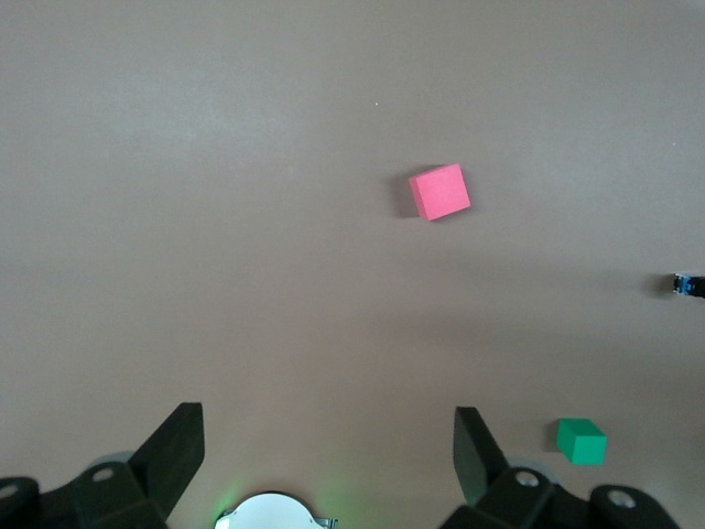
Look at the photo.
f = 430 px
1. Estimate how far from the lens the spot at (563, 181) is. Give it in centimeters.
About 61.9 cm.
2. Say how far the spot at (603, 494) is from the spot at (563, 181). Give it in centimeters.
About 60.2 cm.
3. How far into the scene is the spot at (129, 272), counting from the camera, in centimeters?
About 62.9 cm.
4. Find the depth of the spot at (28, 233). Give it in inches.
About 24.1 in.
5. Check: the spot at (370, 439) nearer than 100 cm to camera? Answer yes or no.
Yes.
